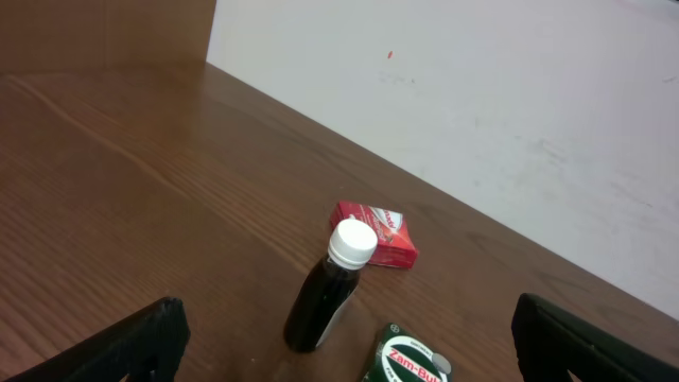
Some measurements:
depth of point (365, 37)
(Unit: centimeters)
Maybe 58.3 centimeters.

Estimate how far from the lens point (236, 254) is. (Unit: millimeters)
The depth is 325 millimeters.

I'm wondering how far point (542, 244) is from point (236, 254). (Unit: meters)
I get 0.522 meters.

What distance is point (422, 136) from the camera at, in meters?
About 0.606 meters from the camera.

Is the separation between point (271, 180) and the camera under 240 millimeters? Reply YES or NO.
NO.

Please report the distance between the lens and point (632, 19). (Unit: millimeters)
446 millimeters from the camera.

